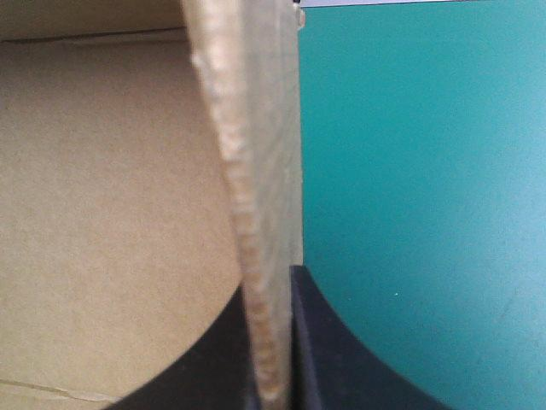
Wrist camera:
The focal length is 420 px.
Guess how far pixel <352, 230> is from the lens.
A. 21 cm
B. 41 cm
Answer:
B.
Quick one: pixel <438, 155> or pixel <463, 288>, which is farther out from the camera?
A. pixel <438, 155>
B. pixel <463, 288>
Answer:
A.
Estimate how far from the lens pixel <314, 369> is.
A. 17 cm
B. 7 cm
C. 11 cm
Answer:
B.
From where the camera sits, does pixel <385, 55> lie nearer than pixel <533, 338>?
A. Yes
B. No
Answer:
B.
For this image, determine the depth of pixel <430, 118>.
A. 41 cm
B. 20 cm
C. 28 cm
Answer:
A.
